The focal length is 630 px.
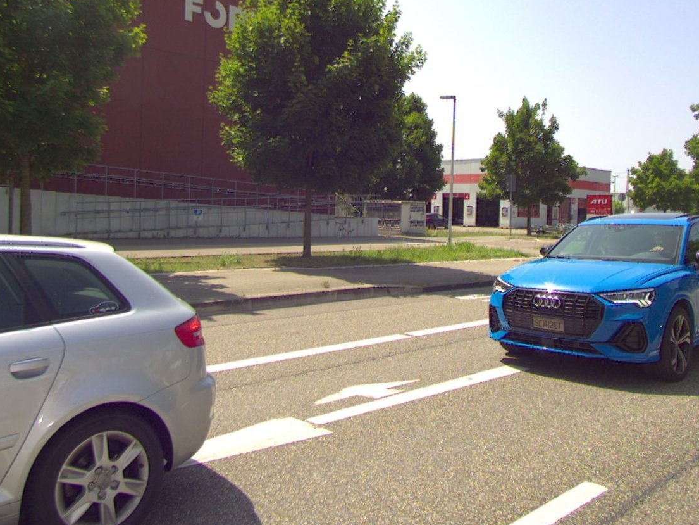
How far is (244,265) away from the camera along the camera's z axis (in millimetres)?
14835

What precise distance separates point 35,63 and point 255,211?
54.4ft

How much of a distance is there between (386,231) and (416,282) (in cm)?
2031

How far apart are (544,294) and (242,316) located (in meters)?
4.96

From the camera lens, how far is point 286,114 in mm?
15272

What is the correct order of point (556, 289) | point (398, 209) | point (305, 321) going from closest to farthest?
1. point (556, 289)
2. point (305, 321)
3. point (398, 209)

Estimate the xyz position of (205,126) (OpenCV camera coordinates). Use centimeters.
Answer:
(-660, -597, 2801)

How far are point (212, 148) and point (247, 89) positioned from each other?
43.0 feet

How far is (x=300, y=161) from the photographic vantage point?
15.8 metres

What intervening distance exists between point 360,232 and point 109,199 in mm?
12219

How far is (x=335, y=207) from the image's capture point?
119 feet

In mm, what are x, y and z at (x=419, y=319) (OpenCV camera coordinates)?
(1045, 823, 9712)

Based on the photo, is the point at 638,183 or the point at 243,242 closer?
the point at 243,242

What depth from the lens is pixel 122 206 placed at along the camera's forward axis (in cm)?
2389

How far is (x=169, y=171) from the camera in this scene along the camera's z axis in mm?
26933

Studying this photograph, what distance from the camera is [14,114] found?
35.7 ft

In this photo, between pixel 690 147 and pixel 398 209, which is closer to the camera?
pixel 398 209

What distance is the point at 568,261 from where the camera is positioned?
6.90m

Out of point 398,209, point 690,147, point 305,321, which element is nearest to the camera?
point 305,321

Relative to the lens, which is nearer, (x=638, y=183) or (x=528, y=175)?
(x=528, y=175)

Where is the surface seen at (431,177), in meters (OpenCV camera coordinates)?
(5.35, -5.44, 41.71)

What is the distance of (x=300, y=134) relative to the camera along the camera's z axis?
15853 mm

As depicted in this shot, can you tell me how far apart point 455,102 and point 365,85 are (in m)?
8.56
